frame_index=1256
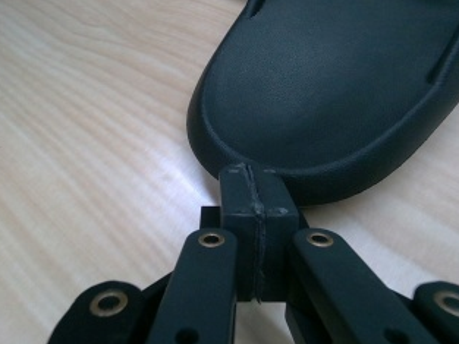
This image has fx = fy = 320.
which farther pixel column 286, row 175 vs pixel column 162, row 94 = pixel column 162, row 94
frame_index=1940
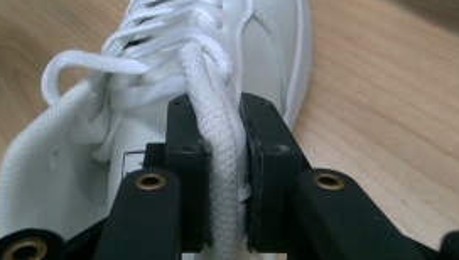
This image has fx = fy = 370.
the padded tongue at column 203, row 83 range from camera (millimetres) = 89
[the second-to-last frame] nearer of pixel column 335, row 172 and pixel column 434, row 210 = pixel column 335, row 172
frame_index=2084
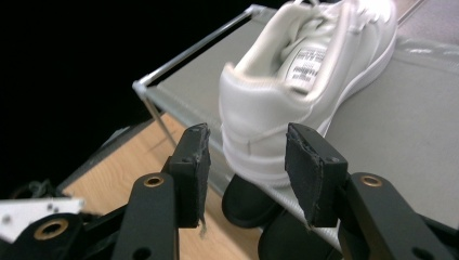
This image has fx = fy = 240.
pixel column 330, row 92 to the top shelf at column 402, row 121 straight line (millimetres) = 108
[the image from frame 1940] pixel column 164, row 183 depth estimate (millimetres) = 70
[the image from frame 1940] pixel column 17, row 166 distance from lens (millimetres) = 85
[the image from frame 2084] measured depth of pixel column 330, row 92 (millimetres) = 162
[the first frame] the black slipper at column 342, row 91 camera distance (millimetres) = 103
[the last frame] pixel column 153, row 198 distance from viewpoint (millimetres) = 62
